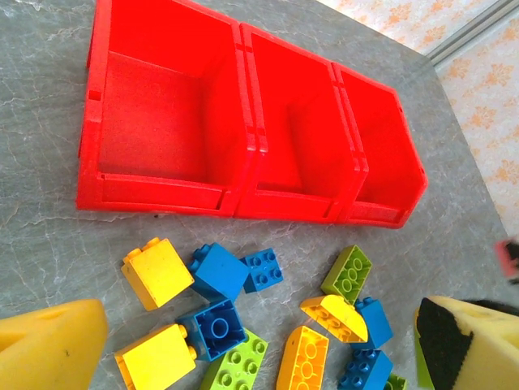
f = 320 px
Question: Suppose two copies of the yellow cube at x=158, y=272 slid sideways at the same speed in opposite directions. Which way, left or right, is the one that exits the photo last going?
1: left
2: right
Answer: 2: right

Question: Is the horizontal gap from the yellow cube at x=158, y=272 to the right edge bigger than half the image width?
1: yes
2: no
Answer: 1: yes

